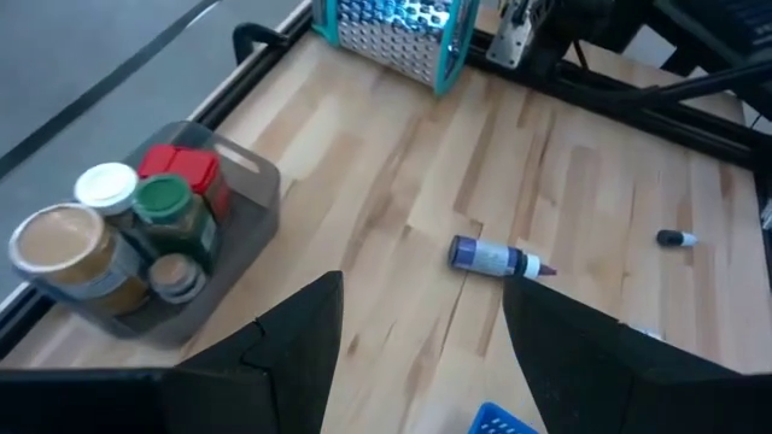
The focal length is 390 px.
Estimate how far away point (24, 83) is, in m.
1.558
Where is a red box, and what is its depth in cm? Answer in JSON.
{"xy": [191, 163], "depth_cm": 37.1}
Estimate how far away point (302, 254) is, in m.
0.430
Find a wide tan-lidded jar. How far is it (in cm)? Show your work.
Location: (68, 251)
Endpoints: (66, 293), (102, 219)
Size in pixels = sqrt((102 - 66)**2 + (293 - 219)**2) = 82 px
Actual size ~ 6.4 cm
Distance = focal length * actual size / size in pixels = 390 * 6.4 / 82 = 30.4 cm
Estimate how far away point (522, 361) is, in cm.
9.5
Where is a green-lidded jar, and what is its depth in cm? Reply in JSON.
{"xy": [173, 210], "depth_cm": 31.5}
